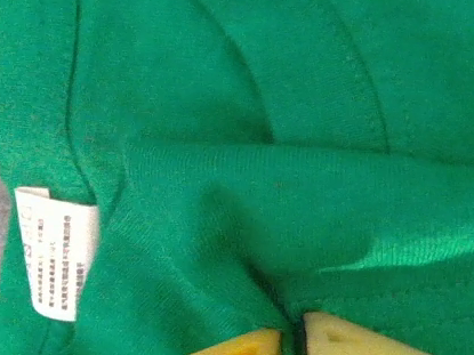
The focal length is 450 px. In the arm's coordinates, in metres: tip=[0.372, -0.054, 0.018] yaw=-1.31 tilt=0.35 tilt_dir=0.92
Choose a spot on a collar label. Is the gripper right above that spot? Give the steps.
Collar label: pixel (57, 253)
Where the gripper would land: (296, 326)
Gap right in the picture ≈ -0.058 m
Gap up in the picture ≈ 0.013 m
Picture right, in the arm's axes = (cos(yaw), sin(yaw)) = (cos(-1.31), sin(-1.31)) = (0.258, -0.966)
Picture up, in the arm's axes = (-sin(yaw), cos(yaw)) = (0.966, 0.258)
Move = gap right · picture right + gap up · picture up = -0.058 · (0.258, -0.966) + 0.013 · (0.966, 0.258) = (-0.002, 0.059) m
Goal = tip + move = (0.372, -0.054) + (-0.002, 0.059) = (0.370, 0.005) m
Length of the move = √((-0.002)² + 0.059²) = 0.059 m
Lined up (within 0.02 m)? 0.059 ≥ 0.02, so no
